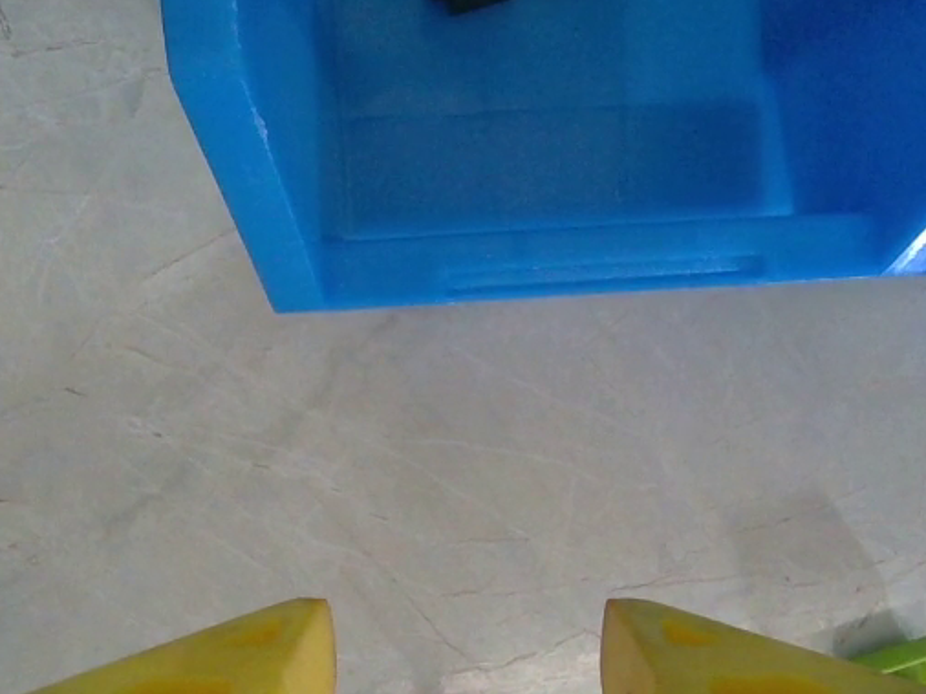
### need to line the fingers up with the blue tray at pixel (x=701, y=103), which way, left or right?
right

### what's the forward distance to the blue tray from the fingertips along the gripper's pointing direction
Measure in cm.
15.7 centimetres

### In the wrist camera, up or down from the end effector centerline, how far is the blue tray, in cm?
up: 4.9 centimetres

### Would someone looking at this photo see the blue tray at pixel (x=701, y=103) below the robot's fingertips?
no

